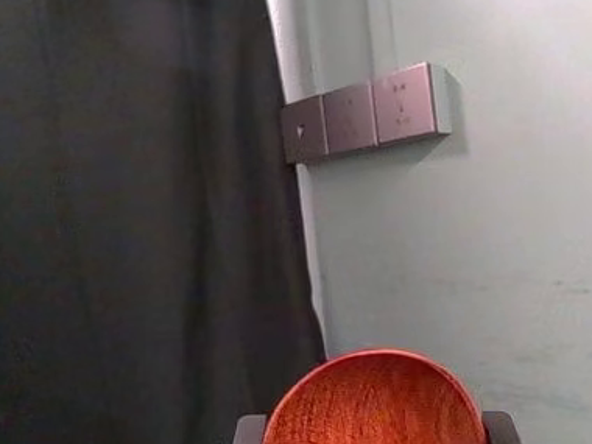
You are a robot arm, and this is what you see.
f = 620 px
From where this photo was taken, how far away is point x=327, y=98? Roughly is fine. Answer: roughly 84 centimeters
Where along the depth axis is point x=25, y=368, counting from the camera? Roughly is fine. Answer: roughly 78 centimeters
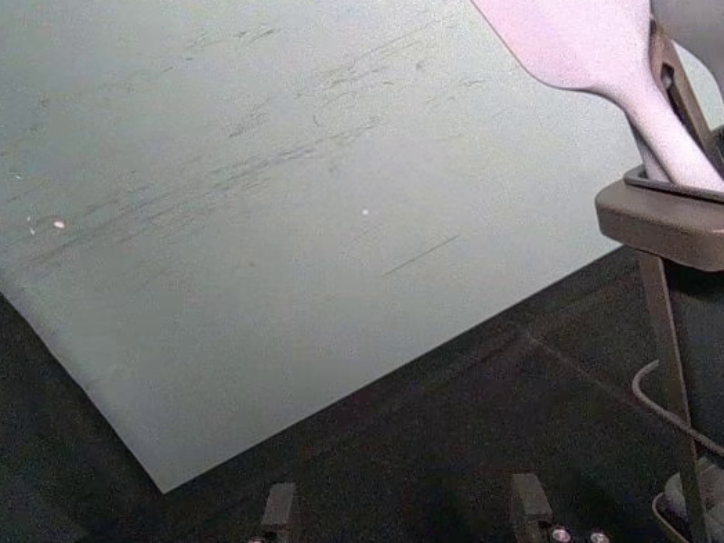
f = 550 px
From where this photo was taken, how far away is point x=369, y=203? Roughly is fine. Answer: roughly 70 centimeters
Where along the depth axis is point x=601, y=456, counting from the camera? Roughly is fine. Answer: roughly 29 centimeters
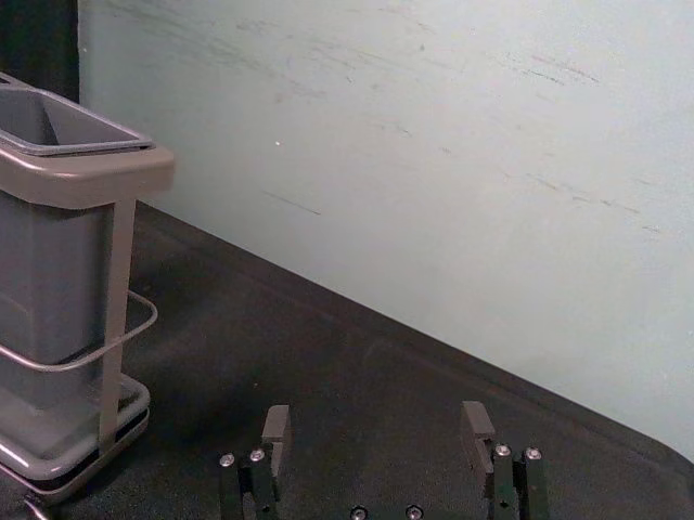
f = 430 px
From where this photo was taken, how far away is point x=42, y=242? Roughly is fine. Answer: roughly 15 centimeters
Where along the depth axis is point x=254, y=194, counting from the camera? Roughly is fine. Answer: roughly 77 centimeters
